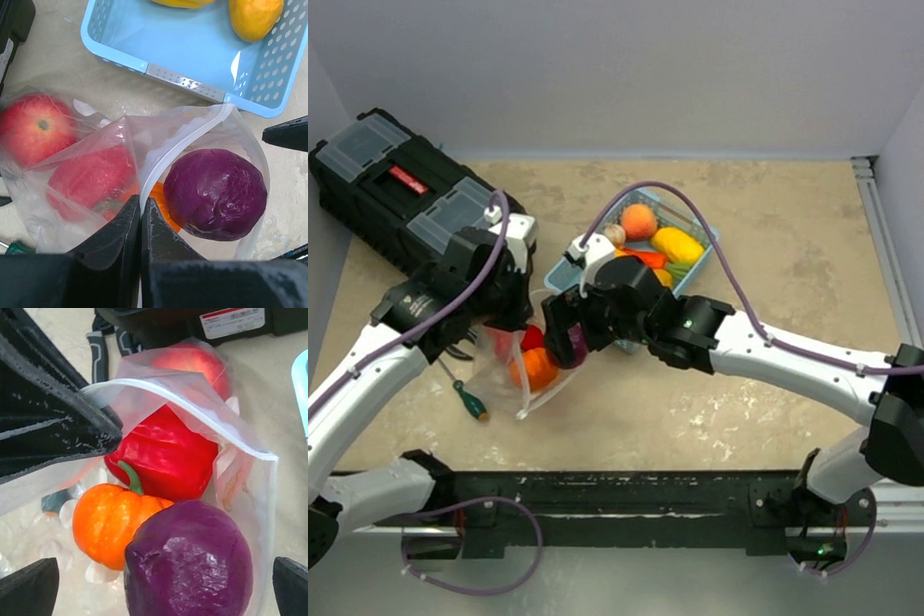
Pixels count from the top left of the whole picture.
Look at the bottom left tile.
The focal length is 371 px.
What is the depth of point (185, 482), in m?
0.272
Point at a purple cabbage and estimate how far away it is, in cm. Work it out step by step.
Pixel: (187, 576)
Edges: (124, 575), (252, 575)
Size in the image = 252 - 124 = 128 px
Real size ≈ 6.1 cm
Depth = focal length × real size / size in the image = 371 × 6.1 / 128 = 17.7 cm
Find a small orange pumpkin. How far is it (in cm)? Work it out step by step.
Pixel: (111, 521)
Edges: (85, 554), (133, 491)
Size in the image = √((133 - 85)² + (554 - 491)²) = 79 px
Real size ≈ 5.2 cm
Depth = focal length × real size / size in the image = 371 × 5.2 / 79 = 24.4 cm
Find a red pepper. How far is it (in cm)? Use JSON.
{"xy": [167, 457], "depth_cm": 27.2}
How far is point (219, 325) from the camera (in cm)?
33.5
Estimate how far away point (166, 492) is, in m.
0.277
